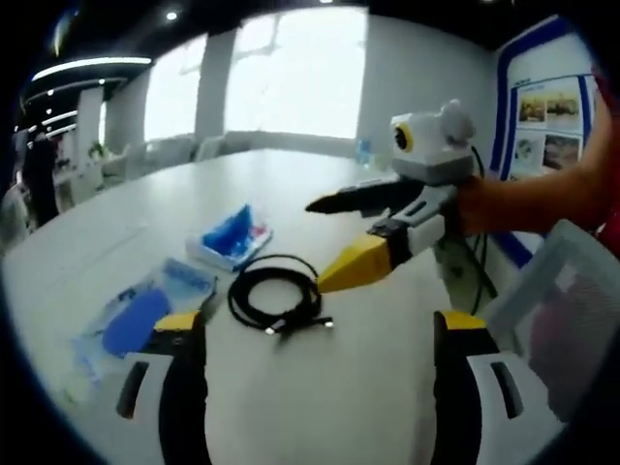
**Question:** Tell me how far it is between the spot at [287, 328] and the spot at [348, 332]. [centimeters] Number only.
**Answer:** 6.5

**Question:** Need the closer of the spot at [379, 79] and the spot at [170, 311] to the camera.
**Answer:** spot at [170, 311]

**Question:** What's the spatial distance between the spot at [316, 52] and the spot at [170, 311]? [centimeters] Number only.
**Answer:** 260.7

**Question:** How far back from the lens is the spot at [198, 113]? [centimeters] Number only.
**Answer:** 234.5

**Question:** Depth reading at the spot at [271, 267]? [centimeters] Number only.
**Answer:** 27.0

